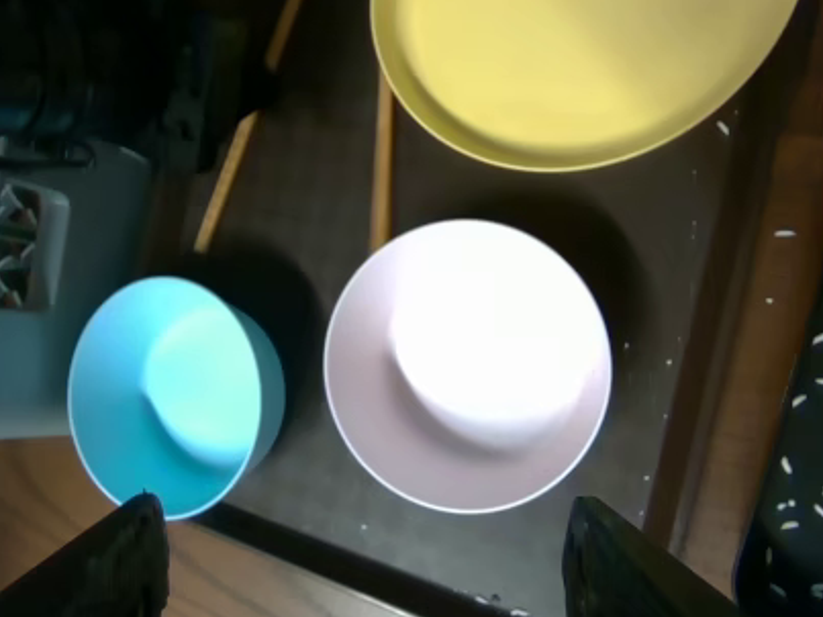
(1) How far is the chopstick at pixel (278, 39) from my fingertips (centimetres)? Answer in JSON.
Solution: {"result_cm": 33.4}
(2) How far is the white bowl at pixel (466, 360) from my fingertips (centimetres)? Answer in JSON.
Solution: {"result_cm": 22.1}
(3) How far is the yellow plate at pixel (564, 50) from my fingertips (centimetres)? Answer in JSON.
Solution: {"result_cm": 27.9}
